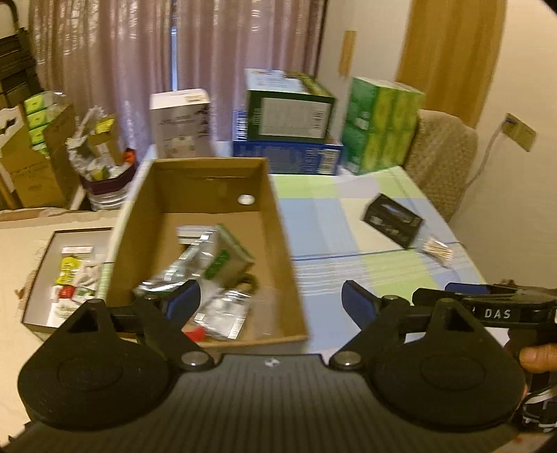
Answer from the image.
measured depth of the swabs at (437,249) - 488 mm
range to the black box at (392,220) - 509 mm
3D distance between the silver-and-green foil pouch at (212,261) and the padded chair at (442,164) - 962 mm
distance from camera to the surface at (261,96) - 518 mm
est. distance the surface at (60,279) to the white carton at (181,122) - 627 mm
closest to lens, the silver-and-green foil pouch at (212,261) or the white carton at (181,122) - the silver-and-green foil pouch
camera depth of the padded chair at (442,164) - 867 mm
